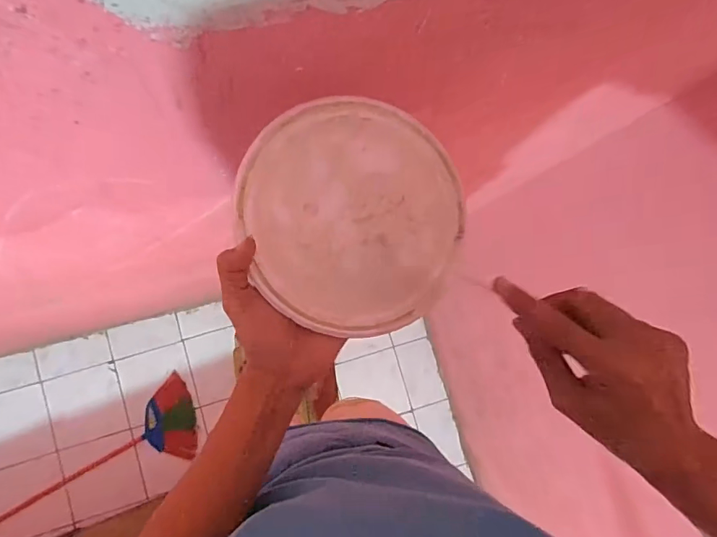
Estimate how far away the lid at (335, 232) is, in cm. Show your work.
Opposite edges: (348, 96), (348, 338)
Actual span ≈ 18.1 cm
Span in pixels = 338 - 96 = 242 px
Focal length ≈ 450 px
Distance = focal length · actual span / span in pixels = 450 · 18.1 / 242 = 33.7 cm
